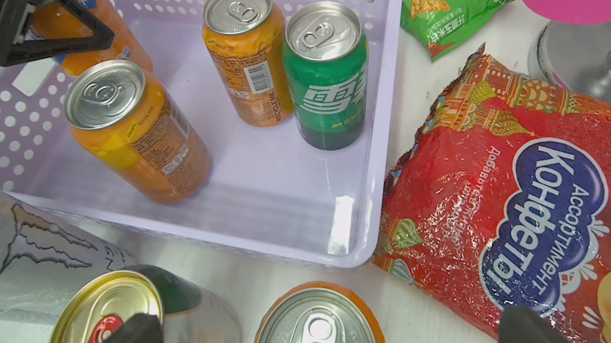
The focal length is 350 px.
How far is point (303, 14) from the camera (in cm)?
25.5
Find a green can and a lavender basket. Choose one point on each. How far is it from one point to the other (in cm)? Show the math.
Green can: at (325, 54), depth: about 24.0 cm
Lavender basket: at (287, 200), depth: about 30.7 cm
Offset across the image: about 11.2 cm
Depth offset = 30.7 - 24.0 = 6.7 cm
Straight-line distance = sqrt(offset across the image^2 + depth offset^2) = sqrt(11.2^2 + 6.7^2) = 13.1 cm
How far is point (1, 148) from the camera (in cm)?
31.7
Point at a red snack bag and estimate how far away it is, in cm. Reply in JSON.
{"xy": [555, 206], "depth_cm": 24.6}
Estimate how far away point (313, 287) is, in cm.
16.8
